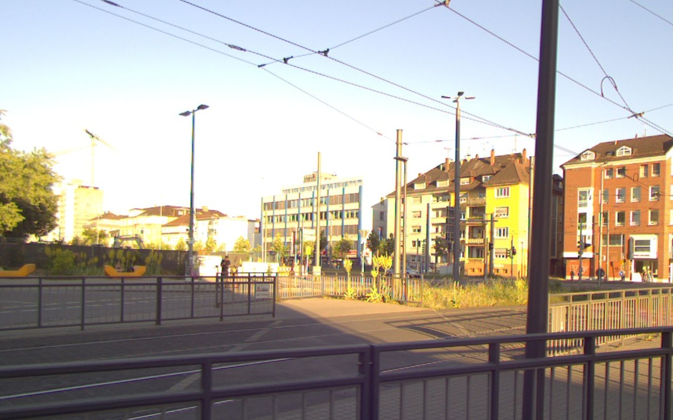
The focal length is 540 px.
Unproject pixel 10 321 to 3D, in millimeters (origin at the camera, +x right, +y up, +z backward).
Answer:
(-6260, -2073, -10455)

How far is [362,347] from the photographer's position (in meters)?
8.07

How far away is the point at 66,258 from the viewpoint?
3762cm

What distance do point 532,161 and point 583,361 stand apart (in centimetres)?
500

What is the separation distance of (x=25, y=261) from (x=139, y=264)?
746 cm

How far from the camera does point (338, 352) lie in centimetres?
770

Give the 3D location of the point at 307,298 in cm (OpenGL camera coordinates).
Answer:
(-91, -271, -1688)

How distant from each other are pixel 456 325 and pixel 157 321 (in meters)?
6.08

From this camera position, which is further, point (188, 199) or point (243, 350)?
point (188, 199)

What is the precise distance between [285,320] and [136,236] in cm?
4617

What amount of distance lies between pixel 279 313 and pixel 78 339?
4.92m

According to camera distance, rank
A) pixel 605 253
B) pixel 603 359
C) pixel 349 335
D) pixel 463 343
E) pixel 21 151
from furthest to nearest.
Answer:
pixel 605 253
pixel 21 151
pixel 349 335
pixel 463 343
pixel 603 359

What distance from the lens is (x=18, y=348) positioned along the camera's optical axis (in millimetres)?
7580

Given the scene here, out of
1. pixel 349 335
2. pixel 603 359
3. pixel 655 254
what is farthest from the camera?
pixel 655 254

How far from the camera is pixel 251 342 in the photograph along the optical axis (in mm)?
8284

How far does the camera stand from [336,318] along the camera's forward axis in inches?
471

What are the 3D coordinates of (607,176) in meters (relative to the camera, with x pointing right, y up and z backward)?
(39.72, 4.64, -78.05)

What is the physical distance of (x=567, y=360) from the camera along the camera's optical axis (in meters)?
7.12

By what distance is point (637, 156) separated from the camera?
247 feet

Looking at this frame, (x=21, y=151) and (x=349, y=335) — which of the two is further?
(x=21, y=151)

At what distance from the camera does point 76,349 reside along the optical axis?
25.1 ft

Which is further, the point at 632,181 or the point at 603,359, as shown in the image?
the point at 632,181

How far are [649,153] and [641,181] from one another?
12.3 feet
